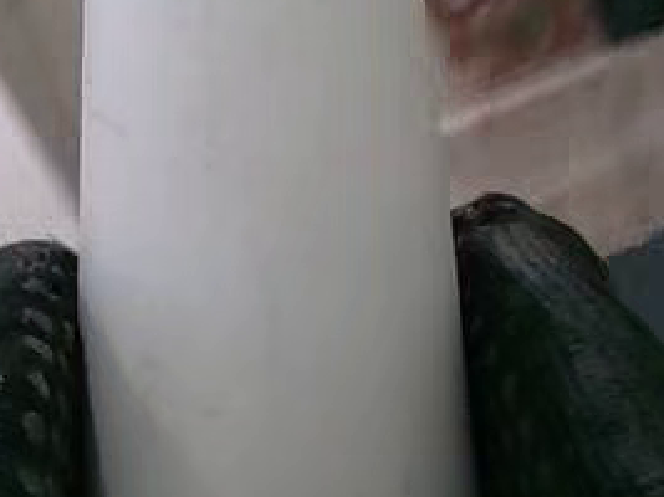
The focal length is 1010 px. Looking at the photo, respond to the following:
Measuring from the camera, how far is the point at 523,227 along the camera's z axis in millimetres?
88

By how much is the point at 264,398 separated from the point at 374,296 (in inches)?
0.45

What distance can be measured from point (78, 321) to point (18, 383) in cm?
1.2

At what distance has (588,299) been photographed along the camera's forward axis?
0.077 m

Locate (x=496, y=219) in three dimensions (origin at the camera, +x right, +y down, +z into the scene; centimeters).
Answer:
(1.4, -0.2, 8.9)

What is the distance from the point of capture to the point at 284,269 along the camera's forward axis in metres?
0.075

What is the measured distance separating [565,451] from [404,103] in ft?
0.100

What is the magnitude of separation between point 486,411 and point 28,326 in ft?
0.115

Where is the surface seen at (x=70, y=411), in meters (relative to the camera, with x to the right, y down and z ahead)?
(-0.019, 0.012, 0.073)

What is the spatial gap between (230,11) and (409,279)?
2.5 cm

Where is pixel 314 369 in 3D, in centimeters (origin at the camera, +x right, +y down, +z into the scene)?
(-0.1, 0.9, 7.3)

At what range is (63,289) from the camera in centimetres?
8.0

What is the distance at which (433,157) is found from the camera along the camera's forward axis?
85 millimetres

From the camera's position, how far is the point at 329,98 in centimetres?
7.8

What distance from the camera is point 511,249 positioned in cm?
8.4

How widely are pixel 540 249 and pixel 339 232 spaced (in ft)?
0.058

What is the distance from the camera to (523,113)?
1.093 meters

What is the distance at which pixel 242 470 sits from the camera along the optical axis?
2.80 inches
